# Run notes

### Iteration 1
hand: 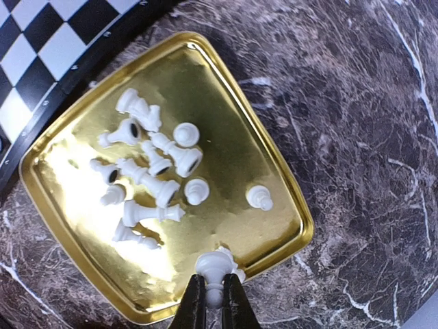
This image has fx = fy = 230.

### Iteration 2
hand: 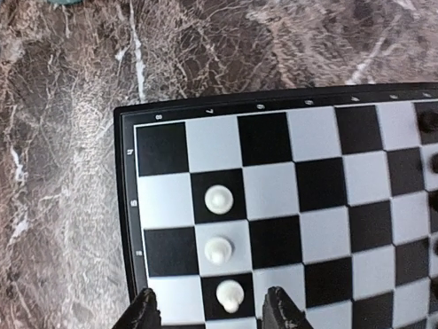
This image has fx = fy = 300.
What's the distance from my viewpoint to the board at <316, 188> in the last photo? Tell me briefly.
Depth: 17.9 cm.
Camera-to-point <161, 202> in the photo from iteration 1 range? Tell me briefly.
Somewhere near 14.2 cm.
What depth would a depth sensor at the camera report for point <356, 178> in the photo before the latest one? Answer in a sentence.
I'd say 16.5 cm.
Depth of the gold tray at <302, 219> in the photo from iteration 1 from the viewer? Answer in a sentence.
It's about 16.6 cm away.
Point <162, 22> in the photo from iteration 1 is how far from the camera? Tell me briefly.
14.3 cm or so.
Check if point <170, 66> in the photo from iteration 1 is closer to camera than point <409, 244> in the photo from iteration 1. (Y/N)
Y
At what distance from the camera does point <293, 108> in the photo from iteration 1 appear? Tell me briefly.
Around 15.5 cm.
